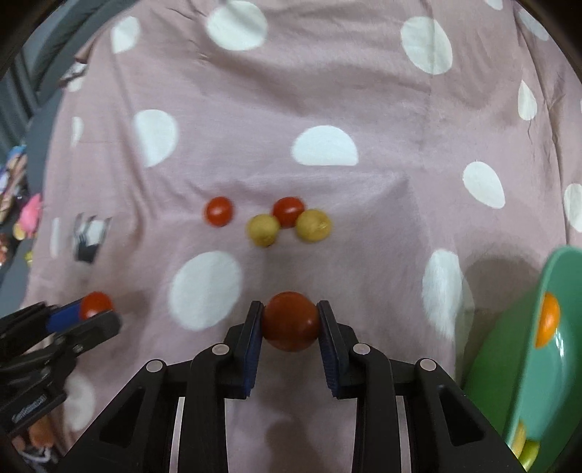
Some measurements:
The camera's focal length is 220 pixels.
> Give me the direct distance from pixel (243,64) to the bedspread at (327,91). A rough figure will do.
9 cm
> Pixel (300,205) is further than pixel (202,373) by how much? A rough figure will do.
12 cm
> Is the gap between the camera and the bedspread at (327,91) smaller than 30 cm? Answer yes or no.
yes
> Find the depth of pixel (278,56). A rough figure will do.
16 cm
